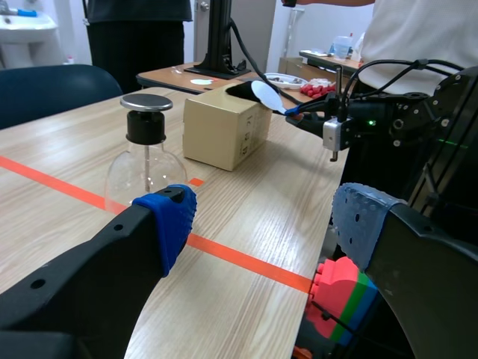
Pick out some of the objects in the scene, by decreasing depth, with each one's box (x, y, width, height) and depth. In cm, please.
beige cardboard box: [279, 58, 56, 24], 224.1 cm
white sink: [0, 12, 58, 32], 191.7 cm
black monitor stand: [185, 0, 65, 79], 114.9 cm
white plate: [264, 73, 43, 17], 113.8 cm
dark blue chair: [0, 64, 122, 65], 61.9 cm
beige cardboard box: [183, 85, 89, 86], 47.1 cm
clear plastic bottle: [105, 94, 82, 119], 30.3 cm
colorful foam block: [305, 257, 72, 89], 27.2 cm

